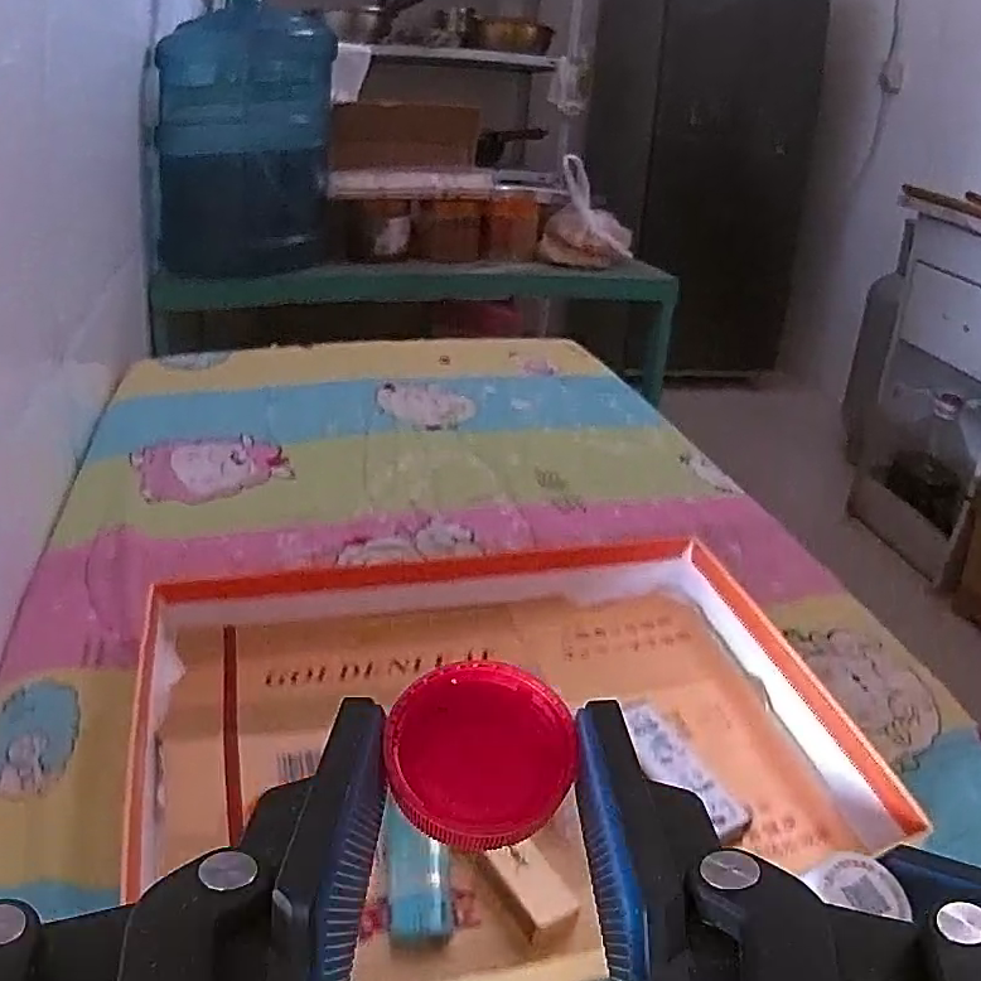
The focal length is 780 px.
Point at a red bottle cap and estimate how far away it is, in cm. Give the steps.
Pixel: (483, 745)
Opposite edges: (481, 661), (481, 850)
Size in pixels = 850 - 661 = 189 px
Actual size ~ 3.0 cm
Depth = focal length * actual size / size in pixels = 780 * 3.0 / 189 = 12.4 cm
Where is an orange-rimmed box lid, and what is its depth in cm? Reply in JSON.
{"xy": [245, 671], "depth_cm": 36.1}
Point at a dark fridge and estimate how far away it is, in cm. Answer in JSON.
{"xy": [714, 5], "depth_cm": 174.3}
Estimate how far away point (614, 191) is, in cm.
213.0
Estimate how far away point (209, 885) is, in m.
0.08
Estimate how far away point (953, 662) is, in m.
1.22
